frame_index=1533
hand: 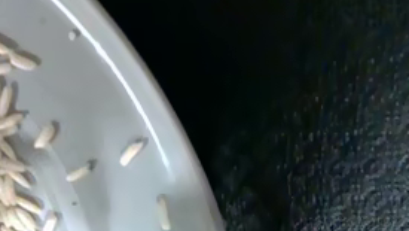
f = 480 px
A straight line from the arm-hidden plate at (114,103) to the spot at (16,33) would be 2.2 cm long.
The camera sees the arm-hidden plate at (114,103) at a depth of 9.2 cm.
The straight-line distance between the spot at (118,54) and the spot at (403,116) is 5.3 cm.
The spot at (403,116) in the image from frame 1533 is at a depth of 8.7 cm.
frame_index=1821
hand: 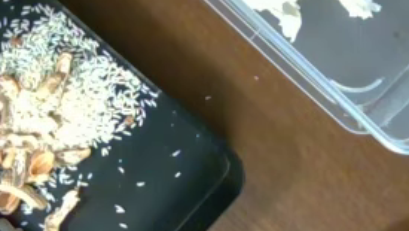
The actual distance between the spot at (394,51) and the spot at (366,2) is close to 4.7 cm.
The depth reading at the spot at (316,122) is 37.3 cm.
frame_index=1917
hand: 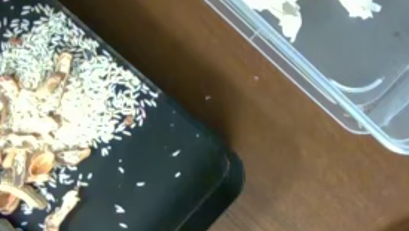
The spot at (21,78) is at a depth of 36.9 cm.
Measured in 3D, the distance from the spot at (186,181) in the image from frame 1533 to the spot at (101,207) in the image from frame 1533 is 2.1 cm.
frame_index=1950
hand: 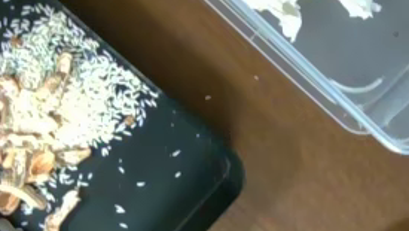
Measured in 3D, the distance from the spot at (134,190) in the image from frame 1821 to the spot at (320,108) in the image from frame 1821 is 15.7 cm.
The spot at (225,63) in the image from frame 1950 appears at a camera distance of 37.0 cm.
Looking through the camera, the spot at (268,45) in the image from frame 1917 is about 36.4 cm away.
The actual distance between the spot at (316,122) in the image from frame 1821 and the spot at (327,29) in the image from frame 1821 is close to 7.2 cm.
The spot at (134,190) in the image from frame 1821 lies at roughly 37.8 cm from the camera.
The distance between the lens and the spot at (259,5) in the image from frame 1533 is 8.7 cm.
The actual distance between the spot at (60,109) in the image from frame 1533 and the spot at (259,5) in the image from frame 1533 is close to 4.3 cm.
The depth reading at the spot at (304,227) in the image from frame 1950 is 38.0 cm.
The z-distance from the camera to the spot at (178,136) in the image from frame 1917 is 37.4 cm.
